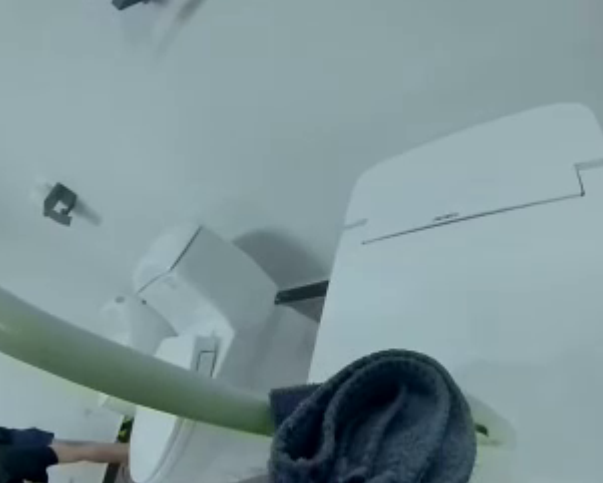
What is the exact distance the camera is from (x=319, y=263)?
42.81 inches

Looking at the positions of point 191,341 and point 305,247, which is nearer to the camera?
point 191,341

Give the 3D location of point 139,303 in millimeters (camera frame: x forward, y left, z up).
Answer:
(1601, 920, -310)

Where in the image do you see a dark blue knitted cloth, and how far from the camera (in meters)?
(371, 435), 0.073 meters

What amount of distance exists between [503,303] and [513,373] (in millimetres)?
73

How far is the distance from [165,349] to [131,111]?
2.283 feet

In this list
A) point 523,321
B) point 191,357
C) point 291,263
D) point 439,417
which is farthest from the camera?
point 291,263

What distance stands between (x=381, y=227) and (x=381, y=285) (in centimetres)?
10.7

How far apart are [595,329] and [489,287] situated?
0.367ft

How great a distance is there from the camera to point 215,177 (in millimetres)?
908

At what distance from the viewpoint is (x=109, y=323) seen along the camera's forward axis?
163.9 cm

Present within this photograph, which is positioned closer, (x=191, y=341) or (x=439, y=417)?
(x=439, y=417)

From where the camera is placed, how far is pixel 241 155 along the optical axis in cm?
80.9

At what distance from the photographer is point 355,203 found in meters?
0.537

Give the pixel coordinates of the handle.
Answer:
(59, 335)

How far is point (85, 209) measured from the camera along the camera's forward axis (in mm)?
1289

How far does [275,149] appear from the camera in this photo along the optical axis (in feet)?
2.502

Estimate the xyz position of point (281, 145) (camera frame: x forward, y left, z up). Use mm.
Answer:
(747, 49, 232)

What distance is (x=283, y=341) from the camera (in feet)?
3.109
